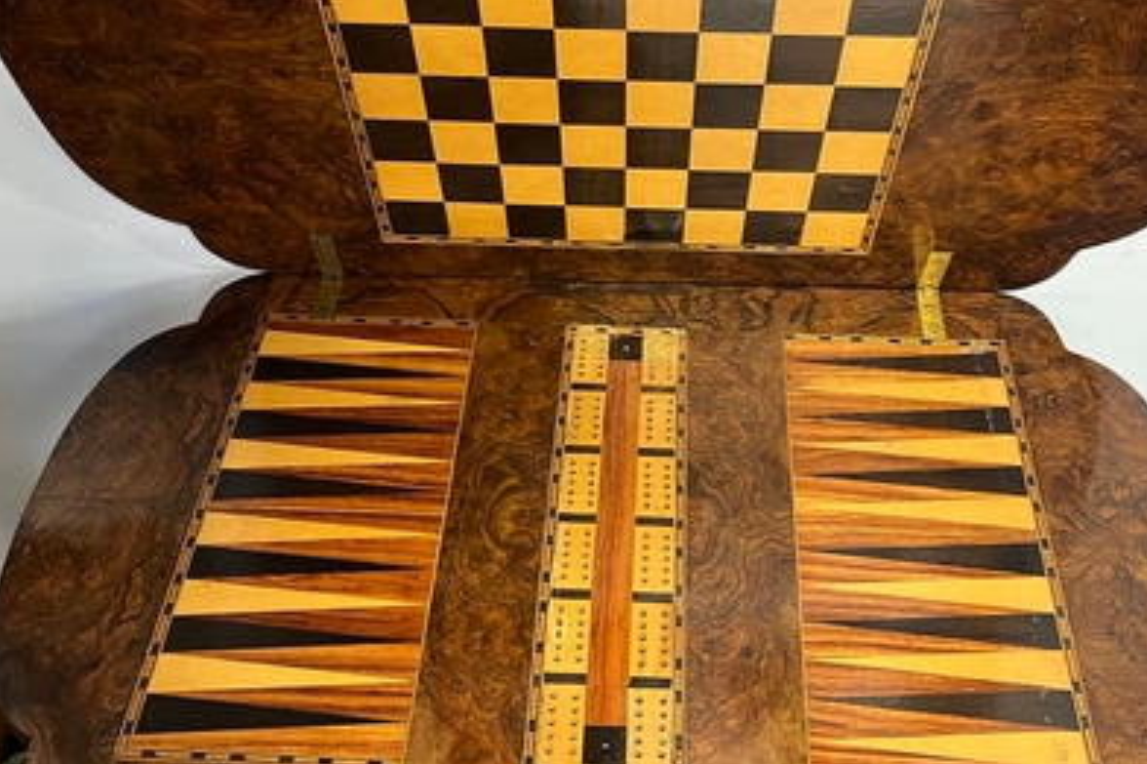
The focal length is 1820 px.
**Question:** Would you mind estimating how wide the brass hinge at (929, 282) is? (in centimetres)
**Answer:** 1.8

**Question:** How much is the distance from the inlaid chessboard at (627, 27) to the brass hinge at (929, 282)? (in centimetres)
**Answer:** 25.6

**Question:** At what distance from the camera does the brass hinge at (929, 282) appear? (in centimetres)
**Answer:** 109.3

